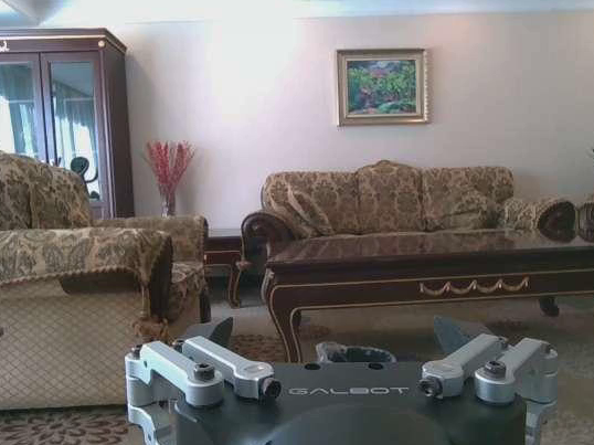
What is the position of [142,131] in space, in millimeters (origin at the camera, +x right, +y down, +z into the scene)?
(-1321, -778, 3791)

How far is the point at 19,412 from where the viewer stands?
162.4 cm

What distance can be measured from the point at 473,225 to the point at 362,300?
1855 millimetres

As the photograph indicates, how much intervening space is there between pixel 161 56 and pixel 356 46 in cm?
167.3

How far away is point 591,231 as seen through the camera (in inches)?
110.71

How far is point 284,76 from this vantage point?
378.1 cm

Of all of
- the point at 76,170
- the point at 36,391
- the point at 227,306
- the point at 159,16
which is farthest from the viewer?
the point at 159,16

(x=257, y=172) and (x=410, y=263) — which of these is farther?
(x=257, y=172)

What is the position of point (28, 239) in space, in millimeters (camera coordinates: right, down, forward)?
(-859, 53, 1413)

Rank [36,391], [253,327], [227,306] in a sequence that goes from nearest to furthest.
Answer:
[36,391] → [253,327] → [227,306]

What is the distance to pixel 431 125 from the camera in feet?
12.495

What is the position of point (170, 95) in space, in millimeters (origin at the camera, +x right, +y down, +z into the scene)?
(-1083, -1090, 3781)

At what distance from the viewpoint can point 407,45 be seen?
3774 mm

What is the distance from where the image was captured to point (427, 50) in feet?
12.364

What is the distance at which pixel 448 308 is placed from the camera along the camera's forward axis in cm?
265.1

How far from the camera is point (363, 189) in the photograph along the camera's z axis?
11.666 ft

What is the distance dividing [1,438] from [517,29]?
4447 mm

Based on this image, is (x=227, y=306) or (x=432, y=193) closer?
(x=227, y=306)

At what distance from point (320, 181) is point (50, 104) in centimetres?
216.2

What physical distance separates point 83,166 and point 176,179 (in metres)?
0.707

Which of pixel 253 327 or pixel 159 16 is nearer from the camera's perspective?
pixel 253 327

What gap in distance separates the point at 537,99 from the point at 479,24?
33.03 inches

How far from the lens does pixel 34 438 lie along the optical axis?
4.734 ft
